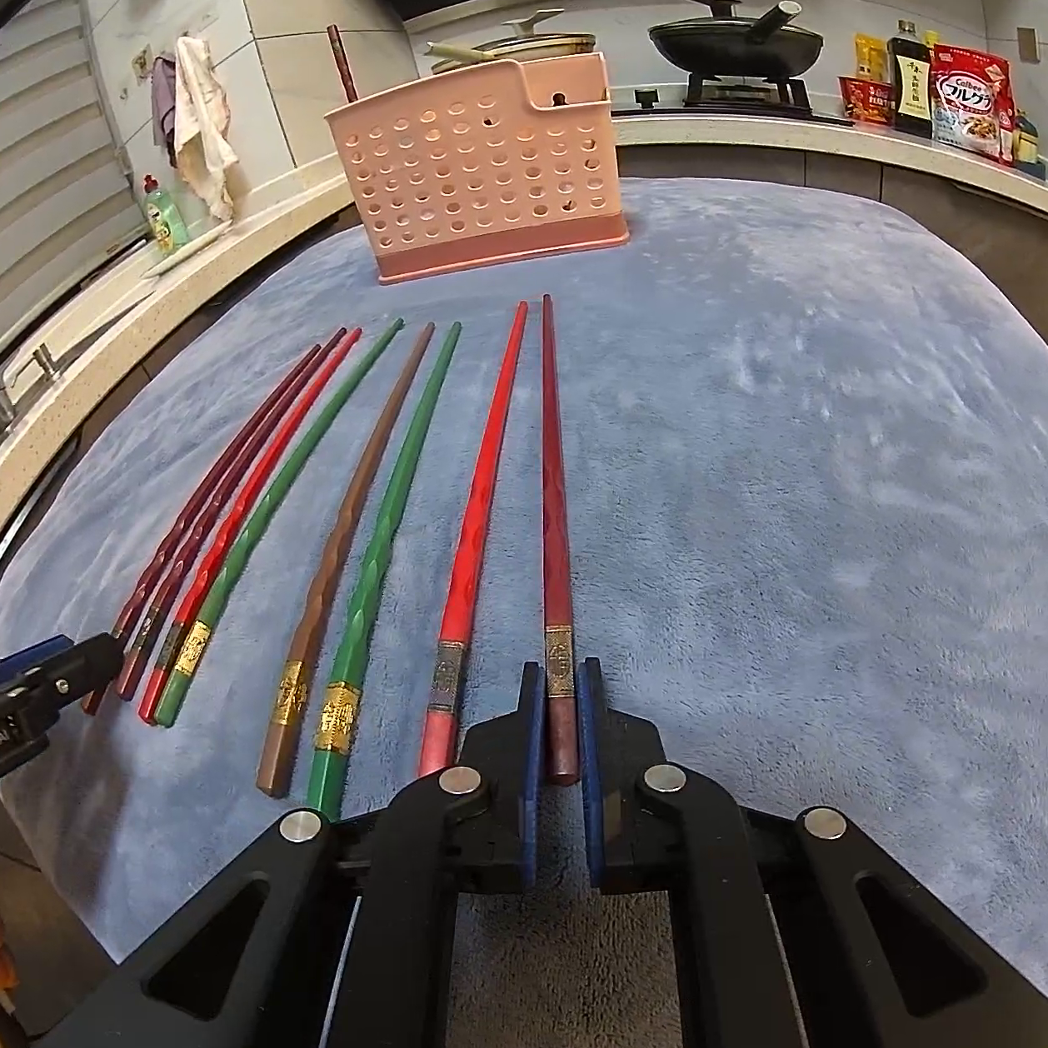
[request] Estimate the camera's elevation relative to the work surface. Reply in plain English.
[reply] The camera is at 11.9 cm.
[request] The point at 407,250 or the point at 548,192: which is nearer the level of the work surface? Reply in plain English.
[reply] It's the point at 407,250.
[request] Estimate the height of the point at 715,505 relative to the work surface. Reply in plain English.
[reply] It's 0.0 cm up.
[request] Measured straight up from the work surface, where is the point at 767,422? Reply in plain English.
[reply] Its height is 0.0 cm.
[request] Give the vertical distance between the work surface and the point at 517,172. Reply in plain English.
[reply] Its height is 6.3 cm.
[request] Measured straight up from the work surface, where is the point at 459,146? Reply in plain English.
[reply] It's 9.0 cm up.
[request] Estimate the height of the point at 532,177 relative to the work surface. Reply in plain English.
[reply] Its height is 5.7 cm.
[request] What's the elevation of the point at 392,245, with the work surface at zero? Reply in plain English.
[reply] It's 2.8 cm up.
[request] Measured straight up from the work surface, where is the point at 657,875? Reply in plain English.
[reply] Its height is 4.2 cm.
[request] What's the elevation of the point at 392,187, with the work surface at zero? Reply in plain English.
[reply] Its height is 7.2 cm.
